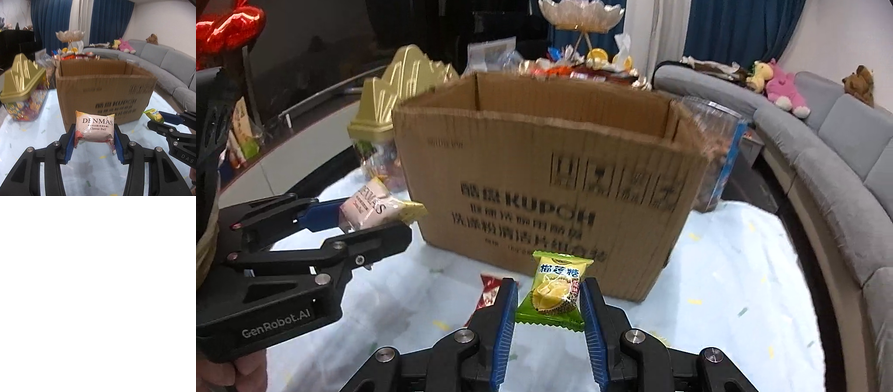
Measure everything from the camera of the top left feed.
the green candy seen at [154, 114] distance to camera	14 centimetres
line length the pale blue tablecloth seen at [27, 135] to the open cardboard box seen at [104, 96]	23 centimetres
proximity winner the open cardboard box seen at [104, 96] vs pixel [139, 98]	The open cardboard box seen at [104, 96]
